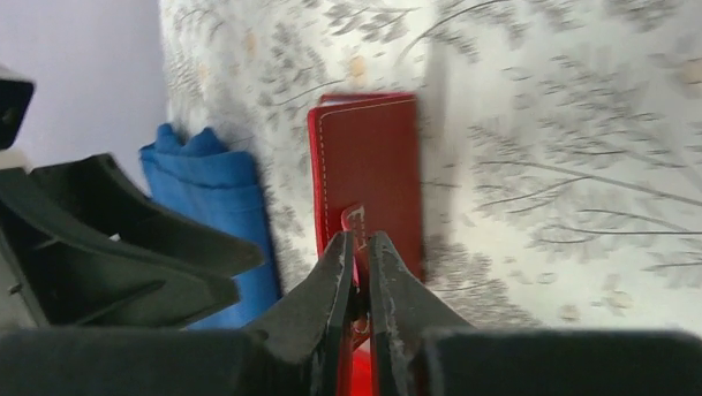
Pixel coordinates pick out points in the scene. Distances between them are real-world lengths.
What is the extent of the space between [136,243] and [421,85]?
0.633 ft

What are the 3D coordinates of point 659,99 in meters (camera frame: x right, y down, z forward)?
(0.098, -0.031, 0.153)

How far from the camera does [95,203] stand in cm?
30.0

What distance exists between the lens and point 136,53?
1.884ft

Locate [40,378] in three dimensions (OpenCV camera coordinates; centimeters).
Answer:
(-2.0, 1.1, 3.2)

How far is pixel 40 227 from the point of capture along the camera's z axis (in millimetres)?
221

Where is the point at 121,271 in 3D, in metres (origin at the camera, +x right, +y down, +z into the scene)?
(-0.107, 0.034, 0.237)

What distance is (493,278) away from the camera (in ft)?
0.75

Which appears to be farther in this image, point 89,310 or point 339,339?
point 89,310

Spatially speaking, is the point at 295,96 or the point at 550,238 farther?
the point at 295,96

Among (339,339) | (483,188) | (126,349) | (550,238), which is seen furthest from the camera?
(483,188)

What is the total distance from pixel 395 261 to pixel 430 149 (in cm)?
13.7

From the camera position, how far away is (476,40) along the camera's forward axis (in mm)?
206

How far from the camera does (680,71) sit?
14.6 cm

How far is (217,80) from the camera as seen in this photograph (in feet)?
1.47

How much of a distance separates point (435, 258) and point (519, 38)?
0.12 m

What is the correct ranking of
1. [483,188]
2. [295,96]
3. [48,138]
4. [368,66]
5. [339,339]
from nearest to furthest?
[339,339] < [483,188] < [368,66] < [295,96] < [48,138]

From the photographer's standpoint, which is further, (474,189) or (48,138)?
(48,138)

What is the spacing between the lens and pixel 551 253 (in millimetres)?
199

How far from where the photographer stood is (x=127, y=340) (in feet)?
0.11

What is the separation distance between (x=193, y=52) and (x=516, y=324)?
0.40 meters

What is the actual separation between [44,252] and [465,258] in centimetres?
19.5

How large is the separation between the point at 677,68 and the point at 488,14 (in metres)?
0.08
